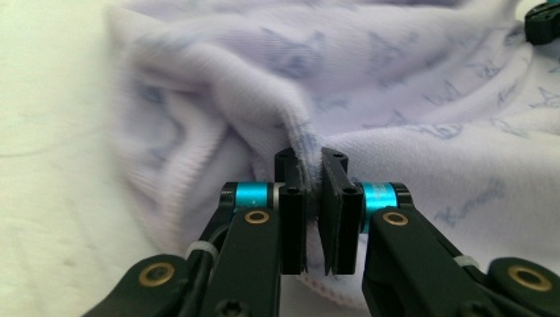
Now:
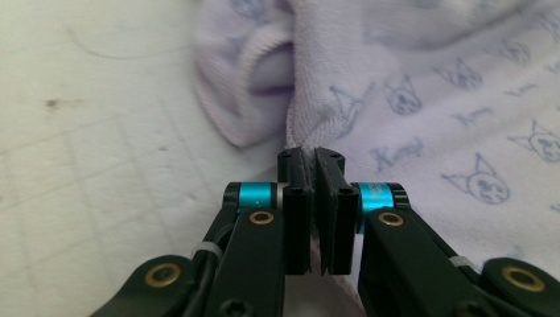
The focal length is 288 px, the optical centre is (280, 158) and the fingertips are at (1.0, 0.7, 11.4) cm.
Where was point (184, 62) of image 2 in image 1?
[98, 148]
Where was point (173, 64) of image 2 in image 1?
[85, 151]
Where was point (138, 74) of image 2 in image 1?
[42, 171]
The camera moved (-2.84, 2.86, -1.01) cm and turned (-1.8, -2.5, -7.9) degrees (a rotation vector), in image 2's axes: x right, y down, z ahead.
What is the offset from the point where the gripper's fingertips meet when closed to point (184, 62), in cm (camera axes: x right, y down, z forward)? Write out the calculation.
Same point in image 1: (98, 148)
Lens distortion: small
Corrected for the turn = (98, 148) rotated by (1.8, 2.5, 7.9) degrees = (118, 116)
Shift in x = 118 - 184 = -66 px
Pixels from centre = 118 - 280 = -162 px
Depth = (focal length * move right - pixels from centre * move ahead) / shift = (288 * (-2.84) - (-162) * (-1.01)) / (-66) = (-817.92 - 163.62) / (-66) = -981.54 / (-66) = 14.9 cm
Right of the camera = (x - centre x) * depth / focal length = (184 - 280) * 14.9 / 288 = -5.0 cm
Down from the camera = (y - centre y) * depth / focal length = (62 - 158) * 14.9 / 288 = -5.0 cm
Offset = (right, down, depth) - fingertips = (-5.0, -5.0, 14.9) - (1.0, 0.7, 11.4) = (-6.0, -5.7, 3.5) cm
Would the fingertips close on that exact spot? no
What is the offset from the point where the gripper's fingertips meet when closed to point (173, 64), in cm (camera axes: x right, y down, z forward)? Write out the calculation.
Same point in image 1: (85, 151)
Lens distortion: small
Corrected for the turn = (85, 151) rotated by (1.8, 2.5, 7.9) degrees = (106, 117)
Shift in x = 106 - 173 = -67 px
Pixels from centre = 106 - 280 = -174 px
Depth = (focal length * move right - pixels from centre * move ahead) / shift = (288 * (-2.84) - (-174) * (-1.01)) / (-67) = (-817.92 - 175.74) / (-67) = -993.66 / (-67) = 14.8 cm
Right of the camera = (x - centre x) * depth / focal length = (173 - 280) * 14.8 / 288 = -5.5 cm
Down from the camera = (y - centre y) * depth / focal length = (64 - 158) * 14.8 / 288 = -4.8 cm
Offset = (right, down, depth) - fingertips = (-5.5, -4.8, 14.8) - (1.0, 0.7, 11.4) = (-6.5, -5.5, 3.4) cm
Would the fingertips close on that exact spot? no
